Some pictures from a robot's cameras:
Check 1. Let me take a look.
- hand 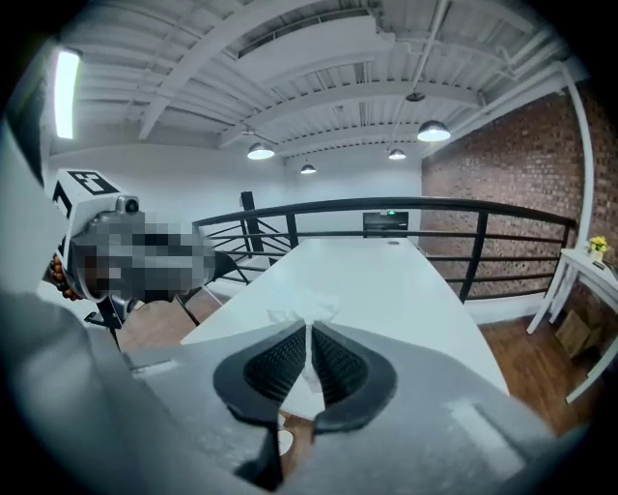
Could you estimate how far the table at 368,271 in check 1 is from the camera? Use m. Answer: Depth: 0.47 m.
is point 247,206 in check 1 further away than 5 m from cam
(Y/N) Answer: N
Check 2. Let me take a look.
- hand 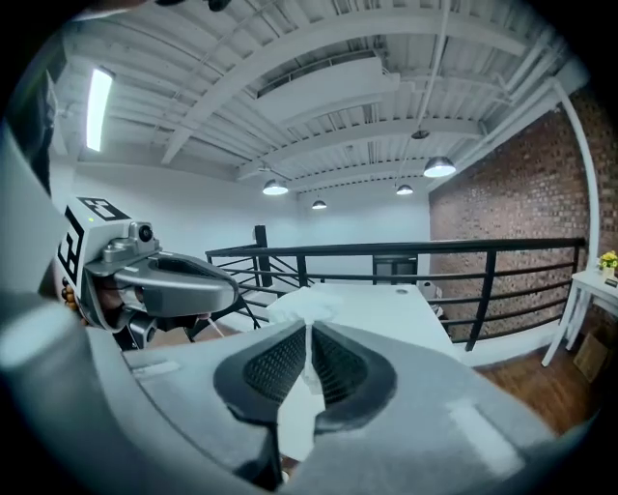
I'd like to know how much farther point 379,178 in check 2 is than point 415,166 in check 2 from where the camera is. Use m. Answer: I'd say 1.64 m.
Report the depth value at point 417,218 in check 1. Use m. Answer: Maybe 5.18 m.
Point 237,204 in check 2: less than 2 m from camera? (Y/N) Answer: N
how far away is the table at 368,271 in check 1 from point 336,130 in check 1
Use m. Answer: 4.49 m
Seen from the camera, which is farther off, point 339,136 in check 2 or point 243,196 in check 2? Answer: Point 243,196 in check 2, by depth.
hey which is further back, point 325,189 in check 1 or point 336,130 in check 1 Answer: Point 325,189 in check 1.
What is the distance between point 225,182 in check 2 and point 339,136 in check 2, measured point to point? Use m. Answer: That's roughly 2.71 m.
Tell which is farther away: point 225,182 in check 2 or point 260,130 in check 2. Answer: Point 225,182 in check 2 sits farther back.
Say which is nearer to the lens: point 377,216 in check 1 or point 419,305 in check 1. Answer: It looks like point 419,305 in check 1 is nearer.
